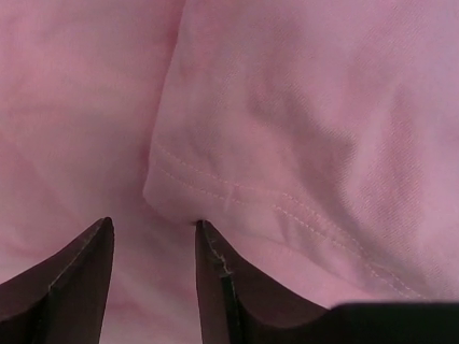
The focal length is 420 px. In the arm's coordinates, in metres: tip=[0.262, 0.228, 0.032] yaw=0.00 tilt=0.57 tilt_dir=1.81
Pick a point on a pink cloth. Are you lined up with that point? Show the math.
Pink cloth: pixel (295, 84)
Where the gripper would land: (160, 215)
Error right in the image: about 0.045 m
Error up in the image: about 0.052 m
Image right, in the arm's axes = (cos(yaw), sin(yaw)) = (cos(0.00), sin(0.00)) = (1.000, 0.000)
Image up, in the arm's axes = (-sin(yaw), cos(yaw)) = (0.000, 1.000)
Move = error right * image right + error up * image up = 0.045 * (1.000, 0.000) + 0.052 * (0.000, 1.000) = (0.045, 0.052) m
New position = tip + move = (0.262, 0.228) + (0.045, 0.052) = (0.307, 0.280) m
Distance to move = sqrt(0.045^2 + 0.052^2) = 0.069 m
Lined up (within 0.02 m)? 0.069 >= 0.02, so no
